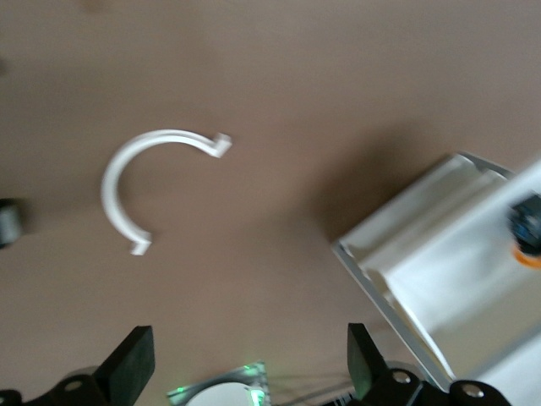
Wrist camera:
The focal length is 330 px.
Tell me the along-axis distance from the gripper's tips to the white curved clip near [111, 185]. Report lengths in cm. No need to be exact.
24 cm

Which way must you shift to be aligned with the white curved clip near [111, 185]: left or right?
left

Estimate the vertical offset, in the gripper's own frame, from the end-effector axis to the white curved clip near [111, 185]. Report lengths in cm. No need to be exact.
up 7 cm

